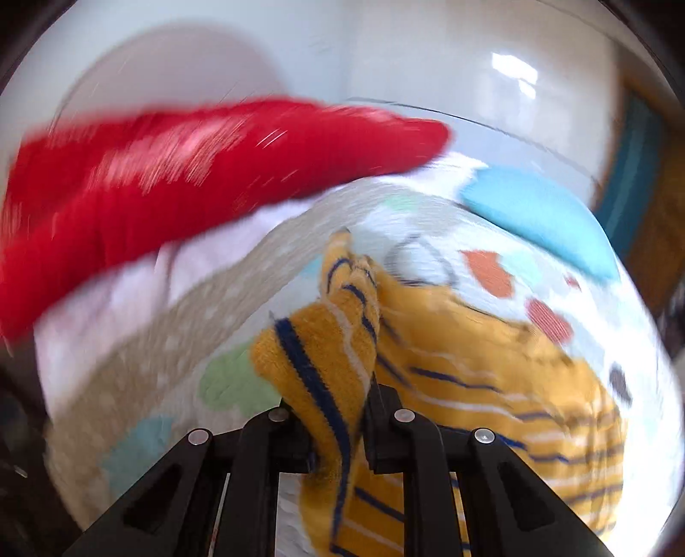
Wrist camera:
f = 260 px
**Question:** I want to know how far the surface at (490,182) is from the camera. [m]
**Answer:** 0.449 metres

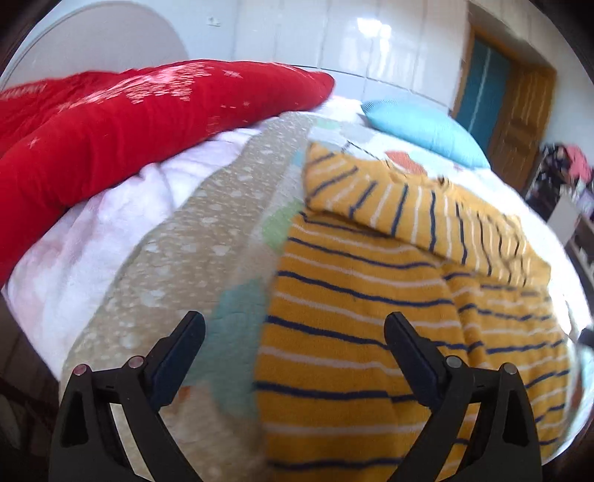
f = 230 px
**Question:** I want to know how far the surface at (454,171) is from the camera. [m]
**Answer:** 0.454 metres

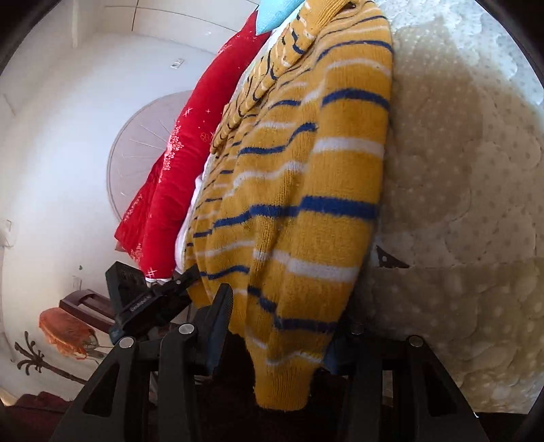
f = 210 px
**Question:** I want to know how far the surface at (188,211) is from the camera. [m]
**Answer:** 0.645 metres

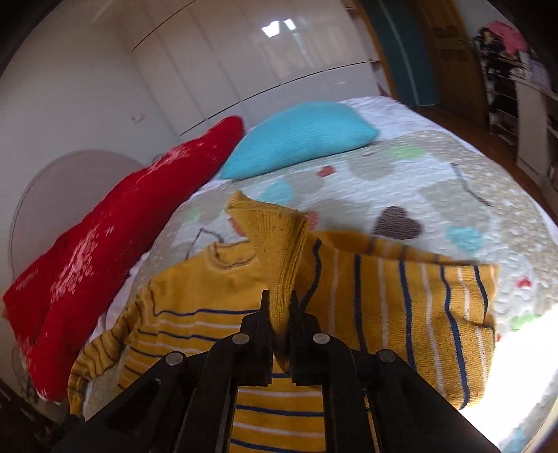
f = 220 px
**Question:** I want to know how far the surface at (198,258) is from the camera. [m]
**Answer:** 0.405 metres

